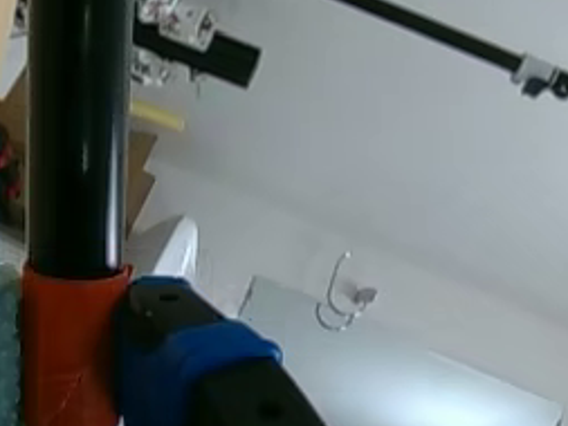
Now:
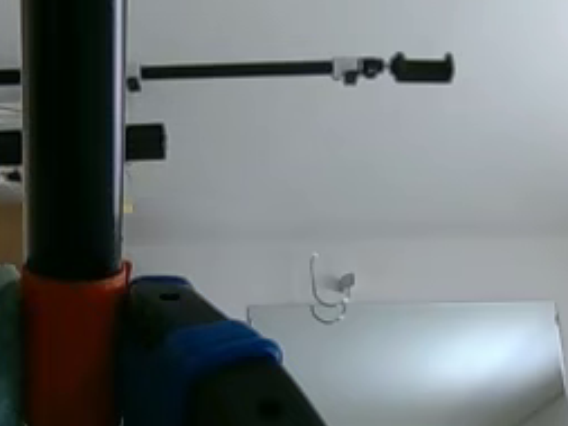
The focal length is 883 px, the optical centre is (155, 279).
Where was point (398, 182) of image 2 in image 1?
[466, 217]
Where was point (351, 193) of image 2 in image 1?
[412, 206]
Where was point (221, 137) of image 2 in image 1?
[309, 88]
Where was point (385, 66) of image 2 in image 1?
out of view
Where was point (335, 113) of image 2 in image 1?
[442, 116]
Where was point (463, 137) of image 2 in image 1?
[559, 202]
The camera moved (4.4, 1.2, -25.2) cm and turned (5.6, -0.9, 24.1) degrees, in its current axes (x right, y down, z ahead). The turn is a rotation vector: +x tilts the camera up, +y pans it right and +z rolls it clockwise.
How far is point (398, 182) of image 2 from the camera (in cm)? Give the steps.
Same point in image 1: (466, 217)
Lens distortion: small
With the camera's turn undone = (466, 217) rotated by (-5.6, 0.9, -24.1) degrees = (444, 177)
Parallax in x = 444 - 398 = 46 px
Pixels from centre = 444 - 155 = 289 px
Depth = (focal length × move right - pixels from centre × move ahead) / parallax = (883 × 4.4 - 289 × (-25.2)) / 46 = (3885.2 - (-7282.8)) / 46 = 11168 / 46 = 242.8 cm
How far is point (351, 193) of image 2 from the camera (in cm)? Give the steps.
Same point in image 1: (412, 206)
Lens distortion: small
With the camera's turn undone = (412, 206) rotated by (-5.6, 0.9, -24.1) degrees = (390, 189)
Parallax in x = 390 - 351 = 39 px
Pixels from centre = 390 - 155 = 235 px
Depth = (focal length × move right - pixels from centre × move ahead) / parallax = (883 × 4.4 - 235 × (-25.2)) / 39 = (3885.2 - (-5922)) / 39 = 9807.2 / 39 = 251.5 cm
